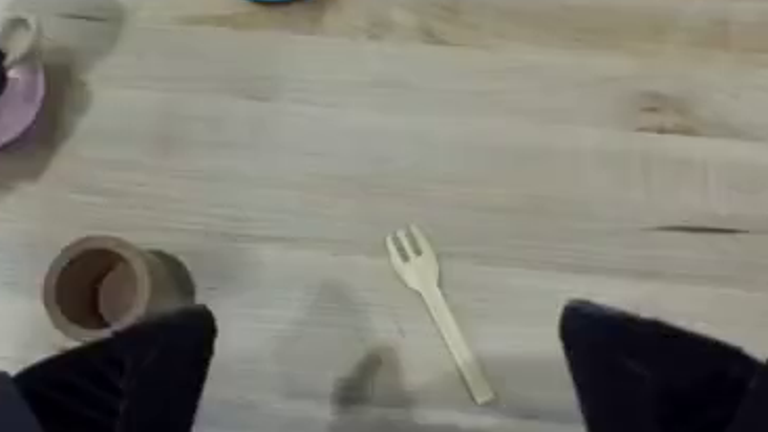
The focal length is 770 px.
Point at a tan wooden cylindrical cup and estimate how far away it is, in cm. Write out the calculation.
Location: (97, 286)
Edges: (45, 304), (175, 257)
Apparent size = √((175 − 45)² + (304 − 257)²) = 138 px
True size ≈ 8.3 cm
Distance from the camera = focal length × true size / apparent size = 770 × 8.3 / 138 = 46.3 cm
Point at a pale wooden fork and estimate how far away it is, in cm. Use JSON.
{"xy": [441, 313], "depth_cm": 44.9}
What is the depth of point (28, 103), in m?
0.471
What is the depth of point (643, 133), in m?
0.466
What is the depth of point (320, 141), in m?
0.471
